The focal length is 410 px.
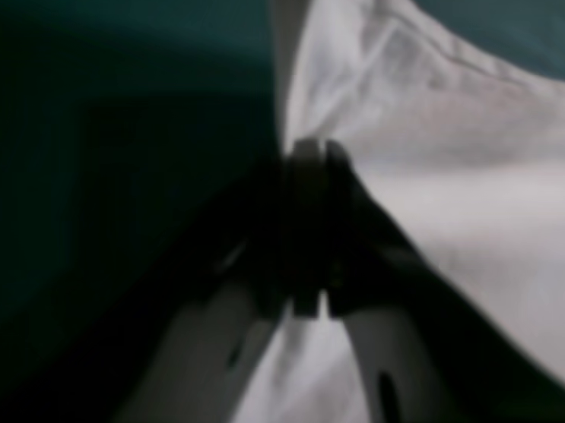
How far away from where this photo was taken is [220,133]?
0.471ft

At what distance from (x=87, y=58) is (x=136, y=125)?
2.3cm

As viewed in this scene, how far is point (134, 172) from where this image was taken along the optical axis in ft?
0.440

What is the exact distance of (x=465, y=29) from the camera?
0.185m

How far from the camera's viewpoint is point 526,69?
20.6 centimetres

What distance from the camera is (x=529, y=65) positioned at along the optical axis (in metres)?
0.206

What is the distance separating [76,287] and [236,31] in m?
0.099

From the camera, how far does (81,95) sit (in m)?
0.125

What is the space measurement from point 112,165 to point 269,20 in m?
0.073

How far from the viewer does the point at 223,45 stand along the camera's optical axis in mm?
140

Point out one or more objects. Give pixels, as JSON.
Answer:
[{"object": "T-shirt", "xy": [530, 234]}]

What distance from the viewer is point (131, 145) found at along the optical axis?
13.3 cm

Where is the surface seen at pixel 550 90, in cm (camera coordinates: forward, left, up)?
(21.3, -14.4, 6.5)

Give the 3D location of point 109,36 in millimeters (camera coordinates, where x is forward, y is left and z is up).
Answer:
(126, 52, 53)
